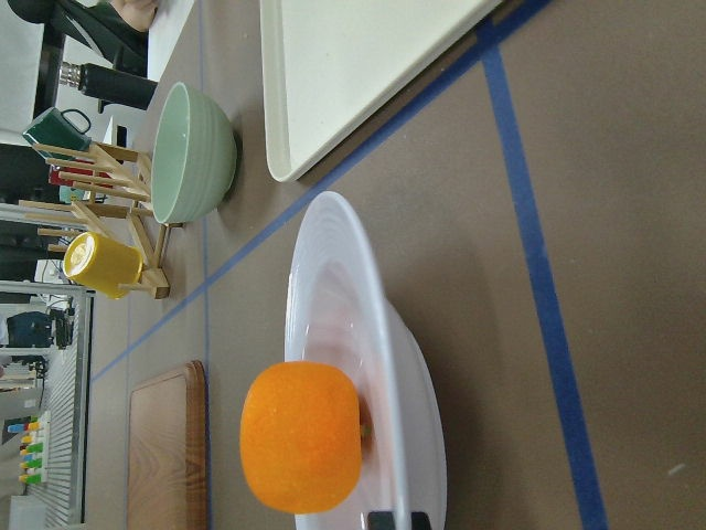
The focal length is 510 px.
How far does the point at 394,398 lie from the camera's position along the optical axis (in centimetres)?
15.3

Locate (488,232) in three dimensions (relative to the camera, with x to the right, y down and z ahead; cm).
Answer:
(5.9, -1.4, 22.4)

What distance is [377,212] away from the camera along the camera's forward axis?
295 millimetres

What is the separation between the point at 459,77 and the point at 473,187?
0.06 meters

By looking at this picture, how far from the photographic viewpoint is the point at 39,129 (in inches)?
29.22

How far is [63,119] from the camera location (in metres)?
0.76

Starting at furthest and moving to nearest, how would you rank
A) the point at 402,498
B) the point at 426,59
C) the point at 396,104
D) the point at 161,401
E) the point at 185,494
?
the point at 161,401 → the point at 185,494 → the point at 396,104 → the point at 426,59 → the point at 402,498

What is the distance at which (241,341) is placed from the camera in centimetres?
45.0

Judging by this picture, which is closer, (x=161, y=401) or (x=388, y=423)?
(x=388, y=423)

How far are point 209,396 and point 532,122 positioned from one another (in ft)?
1.36

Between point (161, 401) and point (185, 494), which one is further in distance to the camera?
point (161, 401)

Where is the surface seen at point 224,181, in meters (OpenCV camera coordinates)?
(-0.121, -0.077, 0.478)

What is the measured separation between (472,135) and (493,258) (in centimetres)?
6.1

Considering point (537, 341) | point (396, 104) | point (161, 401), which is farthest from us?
point (161, 401)

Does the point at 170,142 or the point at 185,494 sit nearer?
the point at 185,494

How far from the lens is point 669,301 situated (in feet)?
0.53

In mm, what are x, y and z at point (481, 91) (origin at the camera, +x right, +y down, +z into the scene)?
(59, -80, 236)

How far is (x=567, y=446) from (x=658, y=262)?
7.2 cm

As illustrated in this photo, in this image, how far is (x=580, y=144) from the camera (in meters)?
0.19

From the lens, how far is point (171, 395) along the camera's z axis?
56.7 centimetres

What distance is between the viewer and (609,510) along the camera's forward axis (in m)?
0.17

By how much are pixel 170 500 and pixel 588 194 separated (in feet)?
1.72

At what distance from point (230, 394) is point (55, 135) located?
0.54 metres
